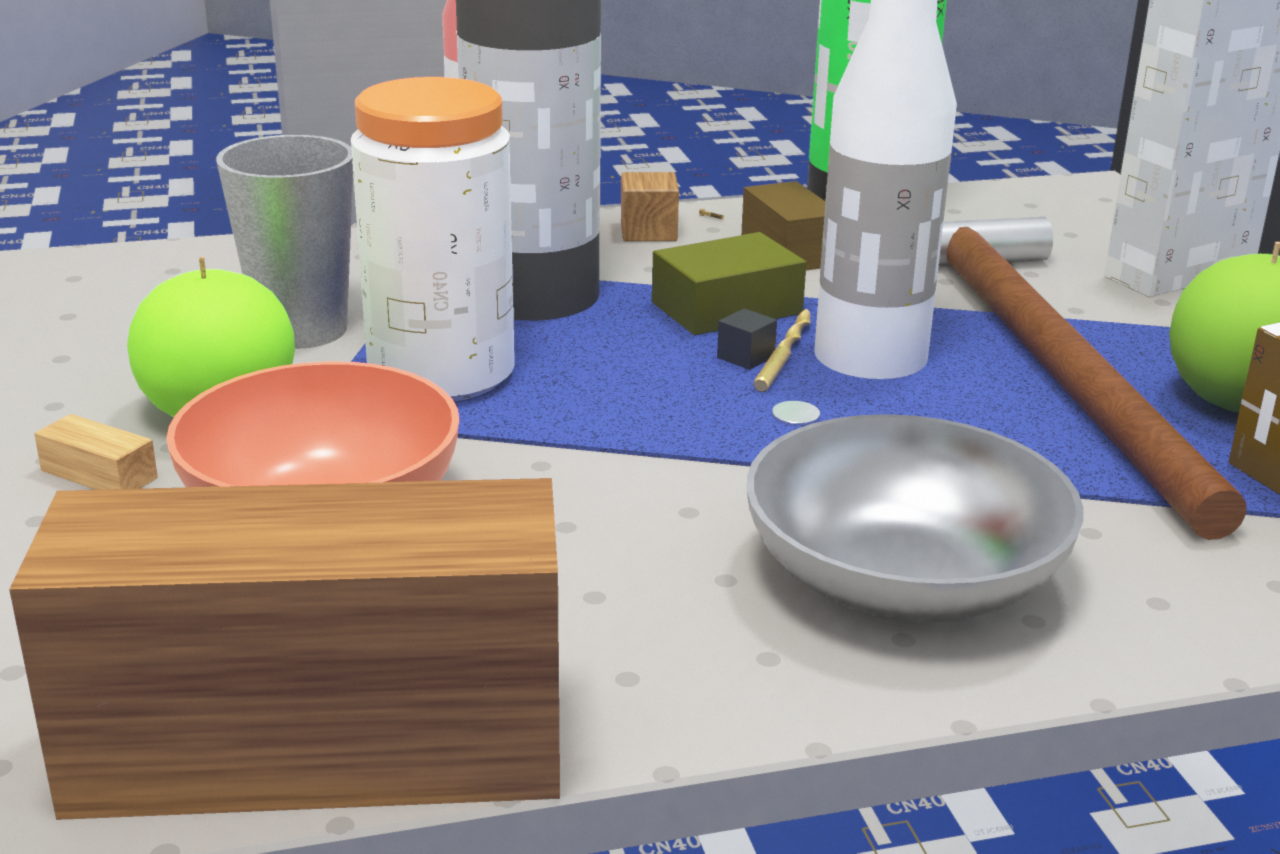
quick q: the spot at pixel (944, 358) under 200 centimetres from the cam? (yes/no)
yes
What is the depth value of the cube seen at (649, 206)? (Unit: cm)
97.7 centimetres.
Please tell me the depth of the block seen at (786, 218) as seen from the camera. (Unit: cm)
Roughly 93.3 centimetres from the viewpoint.
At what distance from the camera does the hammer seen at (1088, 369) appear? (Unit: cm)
78.0 centimetres from the camera.
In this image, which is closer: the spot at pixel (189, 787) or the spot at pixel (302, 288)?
the spot at pixel (189, 787)
